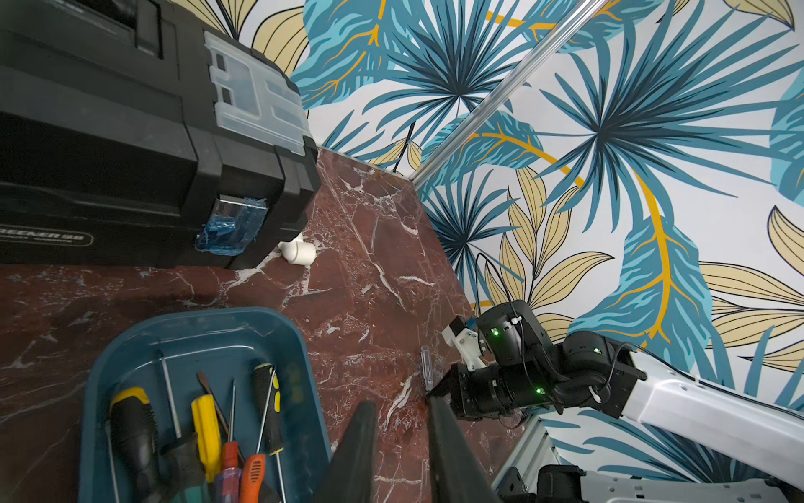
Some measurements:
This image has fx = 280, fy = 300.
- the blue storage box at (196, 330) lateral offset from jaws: Left: 19.9 cm.
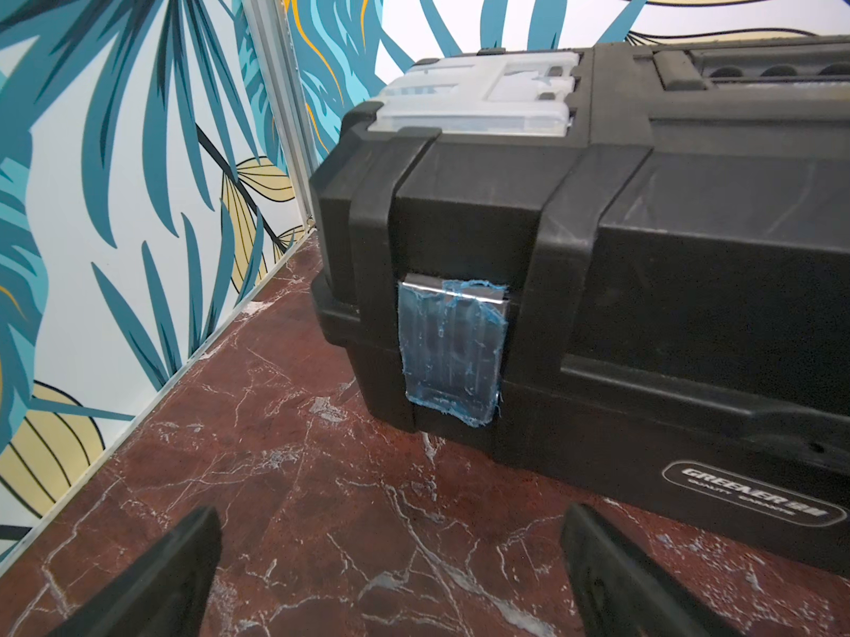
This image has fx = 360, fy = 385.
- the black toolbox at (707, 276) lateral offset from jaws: Right: 9.6 cm.
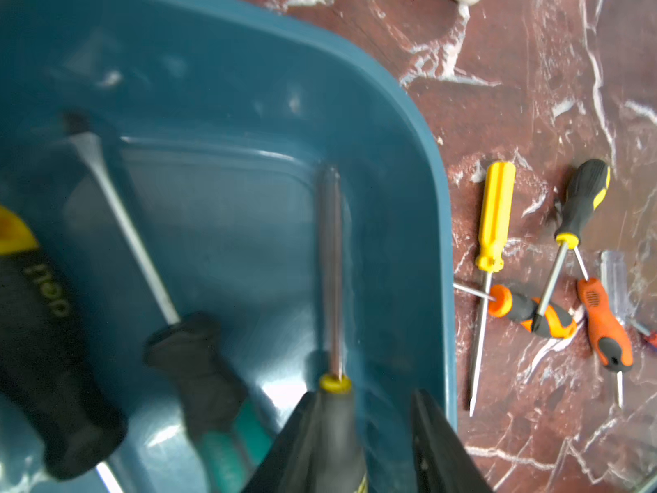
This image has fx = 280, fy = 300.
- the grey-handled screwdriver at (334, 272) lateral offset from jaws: Left: 1.6 cm.
